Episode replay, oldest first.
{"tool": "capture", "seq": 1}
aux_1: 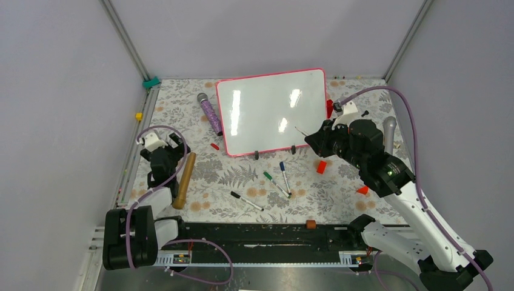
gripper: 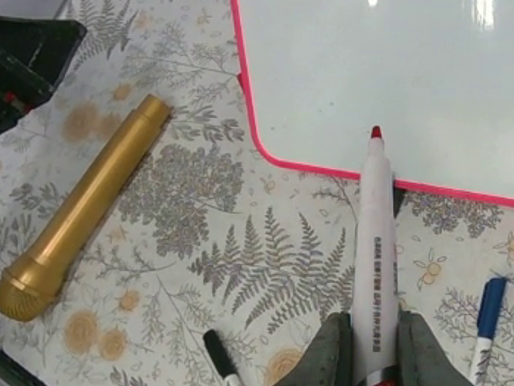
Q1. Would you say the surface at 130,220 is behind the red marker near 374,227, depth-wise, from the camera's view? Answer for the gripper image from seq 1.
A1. Yep.

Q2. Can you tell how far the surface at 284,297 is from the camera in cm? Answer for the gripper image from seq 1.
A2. 49.6 cm.

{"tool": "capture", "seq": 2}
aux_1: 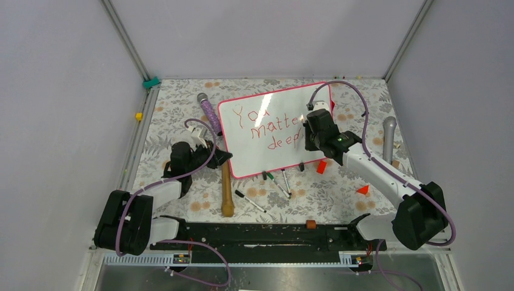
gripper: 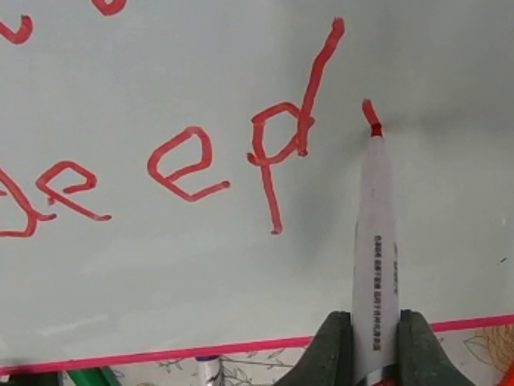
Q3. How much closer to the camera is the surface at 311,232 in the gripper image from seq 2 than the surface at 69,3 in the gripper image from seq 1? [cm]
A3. 56.5 cm.

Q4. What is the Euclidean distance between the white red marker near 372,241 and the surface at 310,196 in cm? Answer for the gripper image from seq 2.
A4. 5.9 cm.

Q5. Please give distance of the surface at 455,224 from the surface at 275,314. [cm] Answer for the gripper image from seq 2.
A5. 8.4 cm.

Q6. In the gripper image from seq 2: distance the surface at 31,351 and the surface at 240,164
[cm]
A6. 14.9 cm.

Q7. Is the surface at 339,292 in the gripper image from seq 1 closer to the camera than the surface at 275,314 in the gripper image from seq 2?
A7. Nope.

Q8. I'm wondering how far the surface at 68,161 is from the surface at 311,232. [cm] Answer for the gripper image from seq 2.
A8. 7.6 cm.

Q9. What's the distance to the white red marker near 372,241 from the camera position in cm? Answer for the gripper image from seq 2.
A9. 14.4 cm.

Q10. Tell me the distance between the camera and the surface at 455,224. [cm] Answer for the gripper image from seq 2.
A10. 20.5 cm.

